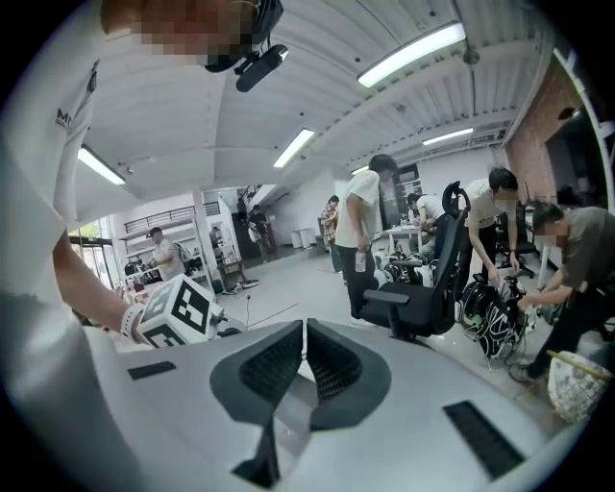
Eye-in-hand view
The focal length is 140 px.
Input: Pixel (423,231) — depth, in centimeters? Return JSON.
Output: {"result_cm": 191.0}
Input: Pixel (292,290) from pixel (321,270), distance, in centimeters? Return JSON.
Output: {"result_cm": 96.7}
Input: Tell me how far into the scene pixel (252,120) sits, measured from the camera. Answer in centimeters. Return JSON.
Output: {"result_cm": 164.2}
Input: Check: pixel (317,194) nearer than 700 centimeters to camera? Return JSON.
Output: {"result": true}
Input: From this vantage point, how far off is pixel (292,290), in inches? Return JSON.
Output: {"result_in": 96.7}
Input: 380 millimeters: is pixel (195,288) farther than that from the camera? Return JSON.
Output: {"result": false}
